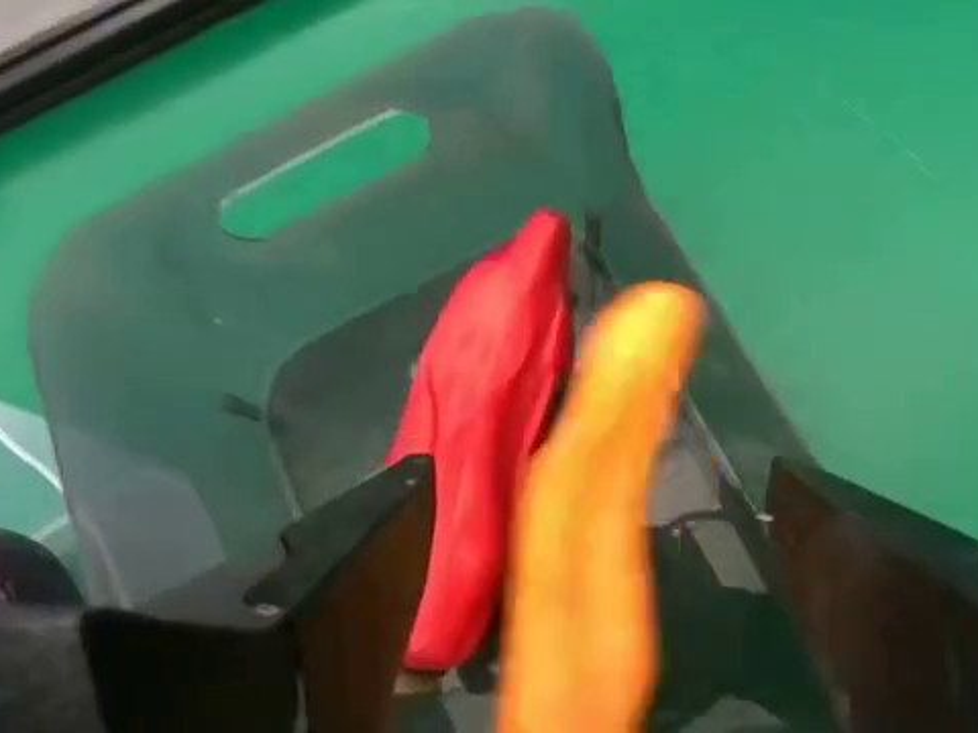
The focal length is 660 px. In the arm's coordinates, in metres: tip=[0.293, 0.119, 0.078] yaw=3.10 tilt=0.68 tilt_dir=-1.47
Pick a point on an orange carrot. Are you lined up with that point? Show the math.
Orange carrot: pixel (598, 508)
Going straight down, the gripper lands at: (586, 509)
Gap right in the picture ≈ 0.002 m
Gap up in the picture ≈ 0.000 m
Picture right, in the arm's axes = (cos(yaw), sin(yaw)) = (cos(3.10), sin(3.10)) = (-0.999, 0.042)
Picture up, in the arm's axes = (-sin(yaw), cos(yaw)) = (-0.042, -0.999)
Move = gap right × picture right + gap up × picture up = 0.002 × (-0.999, 0.042) + 0.000 × (-0.042, -0.999) = (-0.002, 0.000) m
New position = tip + move = (0.293, 0.119) + (-0.002, 0.000) = (0.291, 0.119) m
Distance to move = √((-0.002)² + 0.000²) = 0.002 m
Lined up (within 0.02 m)? 0.002 < 0.02, so yes
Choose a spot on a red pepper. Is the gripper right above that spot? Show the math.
Red pepper: pixel (485, 440)
Going straight down, the gripper lands at: (586, 509)
Gap right in the picture ≈ -0.022 m
Gap up in the picture ≈ 0.016 m
Picture right, in the arm's axes = (cos(yaw), sin(yaw)) = (cos(3.10), sin(3.10)) = (-0.999, 0.042)
Picture up, in the arm's axes = (-sin(yaw), cos(yaw)) = (-0.042, -0.999)
Move = gap right × picture right + gap up × picture up = -0.022 × (-0.999, 0.042) + 0.016 × (-0.042, -0.999) = (0.021, -0.017) m
New position = tip + move = (0.293, 0.119) + (0.021, -0.017) = (0.314, 0.102) m
Distance to move = √(0.021² + (-0.017)²) = 0.027 m
Lined up (within 0.02 m)? 0.027 ≥ 0.02, so no
